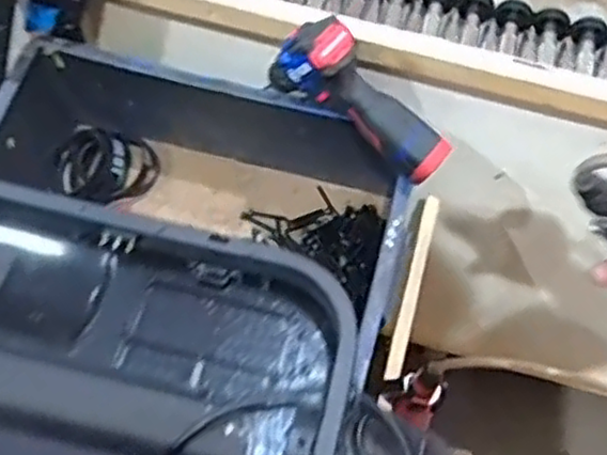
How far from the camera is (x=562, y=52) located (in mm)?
1299

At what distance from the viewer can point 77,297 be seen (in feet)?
1.955

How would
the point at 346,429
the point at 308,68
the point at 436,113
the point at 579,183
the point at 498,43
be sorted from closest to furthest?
the point at 579,183 → the point at 346,429 → the point at 308,68 → the point at 436,113 → the point at 498,43

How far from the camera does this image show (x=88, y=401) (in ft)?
1.862

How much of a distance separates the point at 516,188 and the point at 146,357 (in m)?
0.570

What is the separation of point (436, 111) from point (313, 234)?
0.705 ft

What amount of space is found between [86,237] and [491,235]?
62.8 cm

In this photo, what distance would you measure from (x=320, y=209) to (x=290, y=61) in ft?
0.792

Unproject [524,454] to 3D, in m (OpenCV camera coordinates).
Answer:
(0.409, 0.421, 1.367)

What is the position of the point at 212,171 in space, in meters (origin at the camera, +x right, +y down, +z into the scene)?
(-0.118, -0.073, 0.981)

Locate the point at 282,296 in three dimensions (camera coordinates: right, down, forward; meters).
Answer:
(-0.017, 0.055, 0.601)

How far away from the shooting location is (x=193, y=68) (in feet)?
2.951

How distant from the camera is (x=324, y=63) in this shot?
0.747m

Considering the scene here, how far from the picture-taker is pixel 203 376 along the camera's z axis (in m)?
0.565

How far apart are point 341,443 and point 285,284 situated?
5.19 inches

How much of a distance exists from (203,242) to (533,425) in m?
1.001

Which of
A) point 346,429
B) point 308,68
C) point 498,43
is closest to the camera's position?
point 346,429

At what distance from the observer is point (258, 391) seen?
0.561 metres

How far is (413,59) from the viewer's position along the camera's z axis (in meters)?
0.798

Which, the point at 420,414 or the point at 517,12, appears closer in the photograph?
the point at 420,414

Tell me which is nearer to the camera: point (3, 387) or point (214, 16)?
point (3, 387)

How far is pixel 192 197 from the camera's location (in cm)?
97.0
